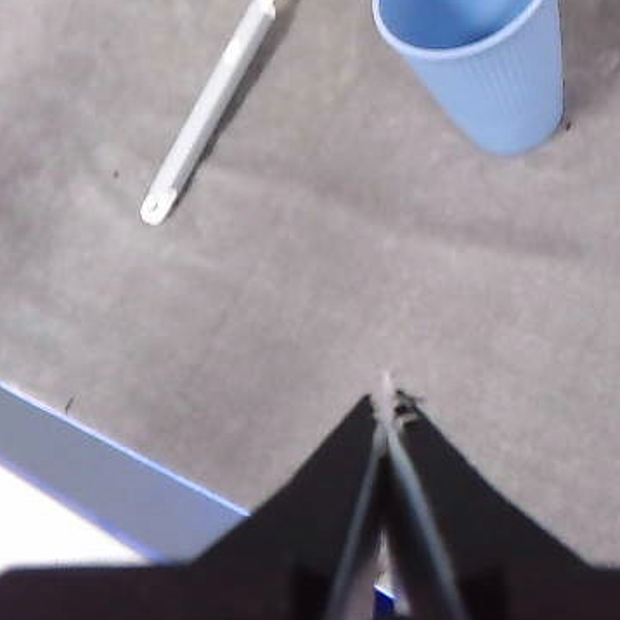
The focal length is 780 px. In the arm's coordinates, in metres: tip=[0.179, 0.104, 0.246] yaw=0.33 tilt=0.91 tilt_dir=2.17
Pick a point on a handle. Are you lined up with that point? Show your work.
Handle: at (186, 153)
Where the gripper would land if it went straight down: (560, 579)
Gap right in the image: about -0.209 m
Gap up in the image: about 0.257 m
Image right, in the arm's axes = (cos(yaw), sin(yaw)) = (cos(0.33), sin(0.33)) = (0.946, 0.324)
Image up, in the arm's axes = (-sin(yaw), cos(yaw)) = (-0.324, 0.946)
Move = gap right * image right + gap up * image up = -0.209 * (0.946, 0.324) + 0.257 * (-0.324, 0.946) = (-0.281, 0.175) m
Goal = tip + move = (0.179, 0.104) + (-0.281, 0.175) = (-0.102, 0.279) m
Length of the move = sqrt((-0.281)^2 + 0.175^2) = 0.331 m
Lined up (within 0.02 m)? 0.331 >= 0.02, so no
